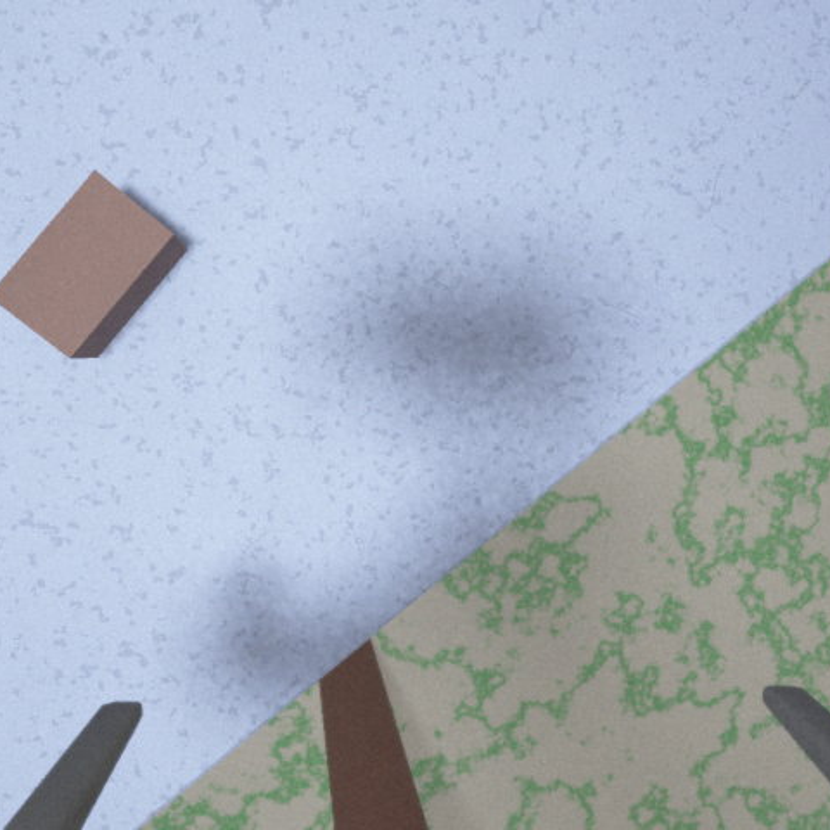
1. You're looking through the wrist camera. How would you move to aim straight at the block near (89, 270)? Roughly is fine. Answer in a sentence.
You'd go 10 cm left and 8 cm up.
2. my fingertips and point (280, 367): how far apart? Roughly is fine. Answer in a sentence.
It's 16 cm.
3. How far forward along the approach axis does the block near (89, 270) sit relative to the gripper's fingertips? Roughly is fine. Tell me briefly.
Something like 11 cm.
